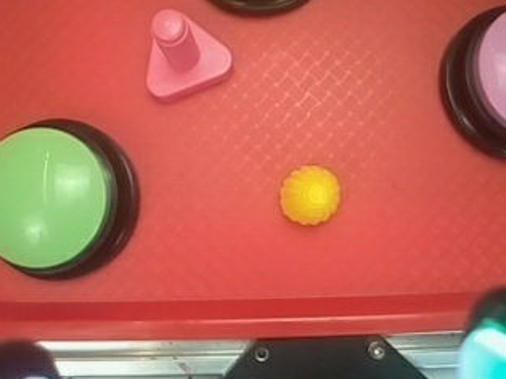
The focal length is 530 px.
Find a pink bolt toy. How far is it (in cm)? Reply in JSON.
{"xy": [180, 58], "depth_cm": 28.9}
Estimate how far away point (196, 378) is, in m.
0.296
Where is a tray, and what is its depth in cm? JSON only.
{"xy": [428, 256], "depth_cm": 30.0}
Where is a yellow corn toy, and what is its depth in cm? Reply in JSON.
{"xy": [310, 195], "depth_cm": 27.7}
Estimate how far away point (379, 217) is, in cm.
30.1
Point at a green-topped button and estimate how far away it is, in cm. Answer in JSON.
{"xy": [42, 198], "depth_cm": 25.3}
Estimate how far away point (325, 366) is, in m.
0.278
